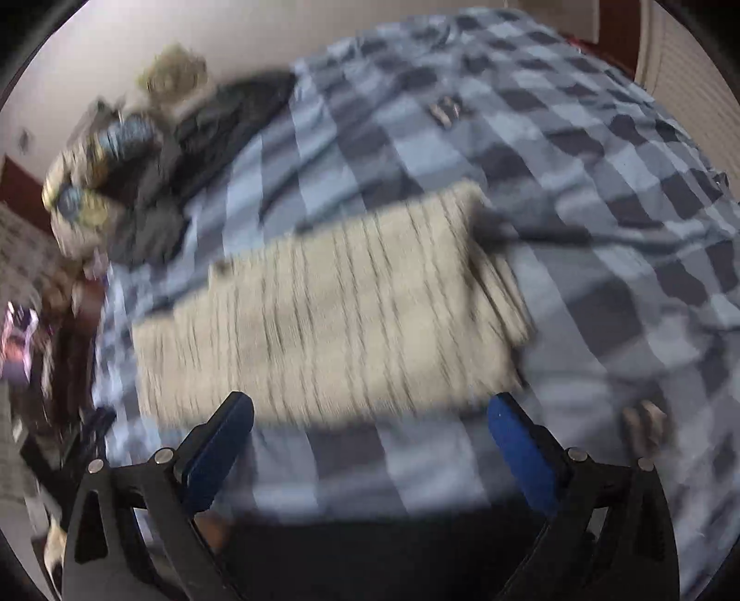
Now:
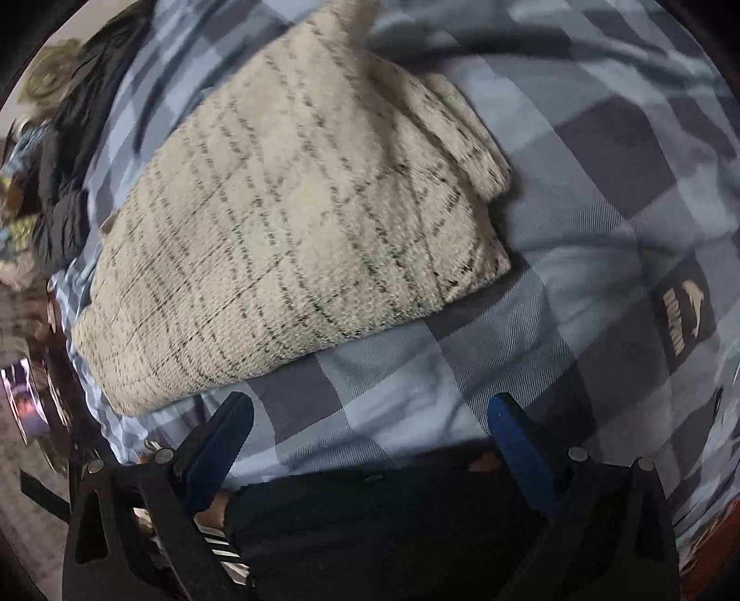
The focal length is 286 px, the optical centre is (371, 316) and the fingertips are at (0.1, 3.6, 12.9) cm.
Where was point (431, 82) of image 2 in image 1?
[496, 261]
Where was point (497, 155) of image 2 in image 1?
[526, 318]
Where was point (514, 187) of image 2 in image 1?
[531, 340]
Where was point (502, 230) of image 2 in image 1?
[519, 364]
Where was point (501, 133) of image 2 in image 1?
[531, 303]
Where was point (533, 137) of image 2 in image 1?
[551, 309]
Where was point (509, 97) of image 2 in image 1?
[541, 278]
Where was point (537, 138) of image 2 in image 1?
[553, 310]
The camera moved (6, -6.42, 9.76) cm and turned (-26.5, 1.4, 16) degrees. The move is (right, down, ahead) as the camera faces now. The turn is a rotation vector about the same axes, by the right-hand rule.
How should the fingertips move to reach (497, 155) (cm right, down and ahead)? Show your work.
Same point in image 1: (526, 318)
Lens distortion: too large to triangulate
Depth by eye: about 15.8 cm
Right of the camera: about 8.6 cm
Down from the camera: about -10.9 cm
Offset = (right, down, depth) - fingertips = (8.6, -10.9, 15.8) - (0.1, 3.6, 12.9) = (8.5, -14.5, 2.9) cm
Between the fingers? no
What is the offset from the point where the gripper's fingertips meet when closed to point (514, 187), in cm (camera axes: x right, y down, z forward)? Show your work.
Same point in image 1: (531, 340)
Lens distortion: too large to triangulate
Depth by eye: about 16.6 cm
Right of the camera: about 9.9 cm
Down from the camera: about -9.0 cm
Offset = (right, down, depth) - fingertips = (9.9, -9.0, 16.6) - (0.1, 3.6, 12.9) = (9.8, -12.6, 3.7) cm
Between the fingers? no
